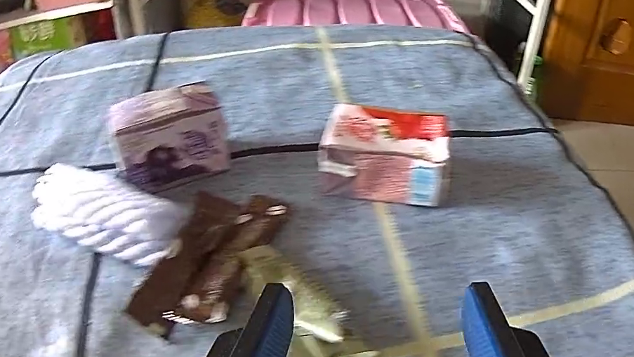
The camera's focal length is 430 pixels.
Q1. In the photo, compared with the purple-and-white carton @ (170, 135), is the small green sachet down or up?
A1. down

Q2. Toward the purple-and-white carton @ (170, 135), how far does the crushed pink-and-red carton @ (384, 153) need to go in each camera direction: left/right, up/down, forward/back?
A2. 128 millimetres left, 12 millimetres up and 5 millimetres back

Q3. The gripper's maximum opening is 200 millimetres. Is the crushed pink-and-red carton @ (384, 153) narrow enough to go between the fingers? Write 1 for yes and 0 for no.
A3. 1

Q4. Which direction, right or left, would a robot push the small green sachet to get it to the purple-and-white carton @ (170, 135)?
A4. left

